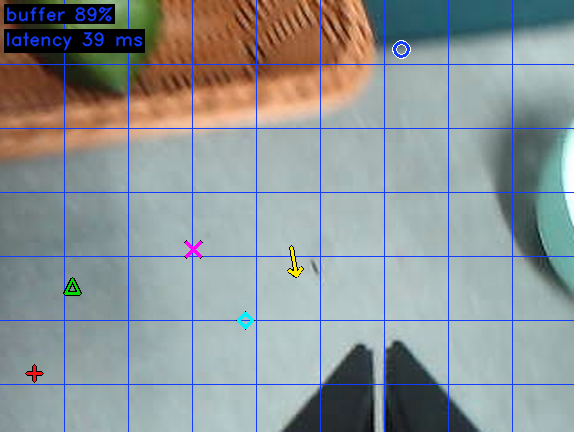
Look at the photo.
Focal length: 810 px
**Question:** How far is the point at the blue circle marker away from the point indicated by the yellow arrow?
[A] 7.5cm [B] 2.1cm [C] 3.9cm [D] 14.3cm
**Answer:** D

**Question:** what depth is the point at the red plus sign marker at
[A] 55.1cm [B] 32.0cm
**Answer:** B

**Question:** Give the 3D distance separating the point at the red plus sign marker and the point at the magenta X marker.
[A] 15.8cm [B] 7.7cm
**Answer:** B

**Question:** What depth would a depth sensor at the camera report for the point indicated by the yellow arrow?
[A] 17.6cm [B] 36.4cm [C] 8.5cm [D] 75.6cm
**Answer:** B

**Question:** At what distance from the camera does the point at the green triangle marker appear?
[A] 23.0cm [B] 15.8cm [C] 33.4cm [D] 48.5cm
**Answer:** C

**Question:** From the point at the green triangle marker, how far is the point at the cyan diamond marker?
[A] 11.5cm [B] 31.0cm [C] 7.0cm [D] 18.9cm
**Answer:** C

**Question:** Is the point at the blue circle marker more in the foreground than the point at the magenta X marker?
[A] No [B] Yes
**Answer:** A

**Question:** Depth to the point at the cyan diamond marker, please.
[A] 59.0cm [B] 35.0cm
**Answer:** B

